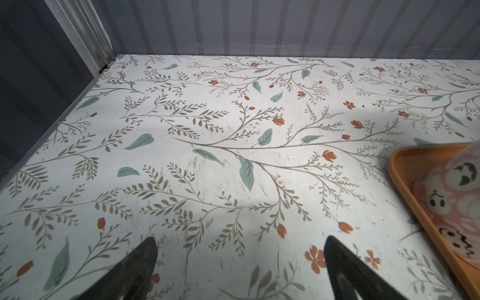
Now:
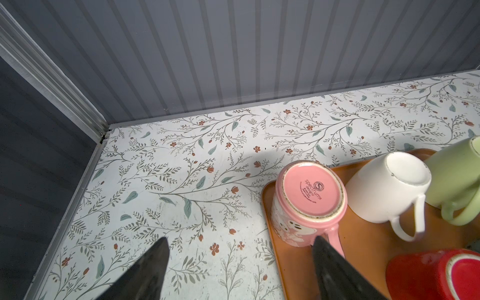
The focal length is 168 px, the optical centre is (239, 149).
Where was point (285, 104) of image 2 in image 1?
[373, 61]
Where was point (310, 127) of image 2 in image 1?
[423, 90]
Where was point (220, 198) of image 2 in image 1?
[306, 165]
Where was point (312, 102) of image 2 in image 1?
[411, 64]
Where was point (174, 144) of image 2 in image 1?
[215, 82]
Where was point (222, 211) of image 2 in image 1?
[315, 188]
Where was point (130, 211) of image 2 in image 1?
[137, 163]
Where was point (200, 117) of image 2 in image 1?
[251, 59]
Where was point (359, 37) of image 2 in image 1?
out of view
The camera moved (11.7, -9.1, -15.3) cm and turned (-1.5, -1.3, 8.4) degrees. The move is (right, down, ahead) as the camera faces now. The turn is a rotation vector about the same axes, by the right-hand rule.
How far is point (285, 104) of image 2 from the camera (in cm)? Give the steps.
In image 1: (373, 61)
Lens distortion: small, but non-square pixels can throw off triangulation
Depth ≈ 47.8 cm
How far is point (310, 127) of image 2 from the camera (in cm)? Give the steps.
In image 1: (423, 90)
Lens distortion: small
With the camera's turn undone = (423, 90) rotated by (1.5, 1.3, -8.4) degrees = (422, 56)
Parallax in x = 422 - 310 = 112 px
Pixels from centre = 422 - 239 = 183 px
Depth = (focal length · move right - pixels from centre · move ahead) / parallax = (168 · 11.7 - 183 · (-15.3)) / 112 = (1965.6 - (-2799.9)) / 112 = 4765.5 / 112 = 42.5 cm
